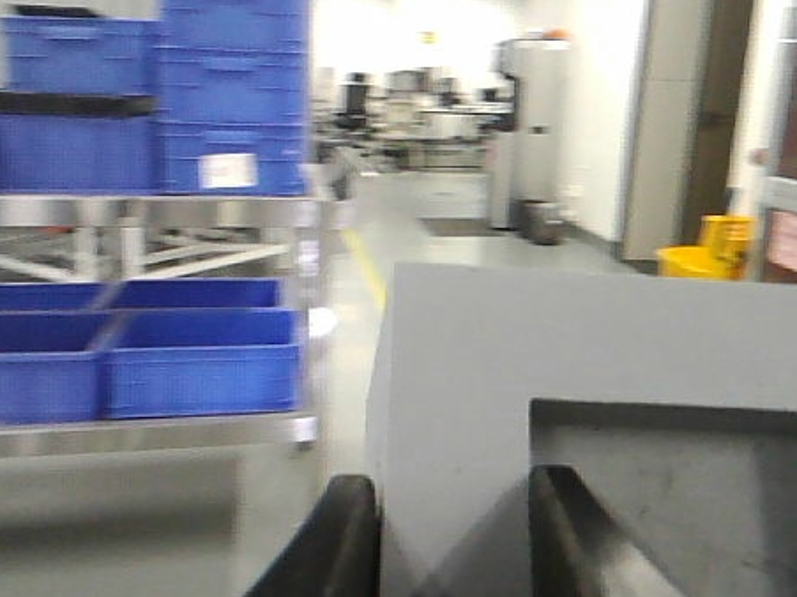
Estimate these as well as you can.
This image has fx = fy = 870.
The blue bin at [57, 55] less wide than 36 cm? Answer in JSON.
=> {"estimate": true}
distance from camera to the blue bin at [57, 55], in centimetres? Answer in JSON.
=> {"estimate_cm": 188.9}
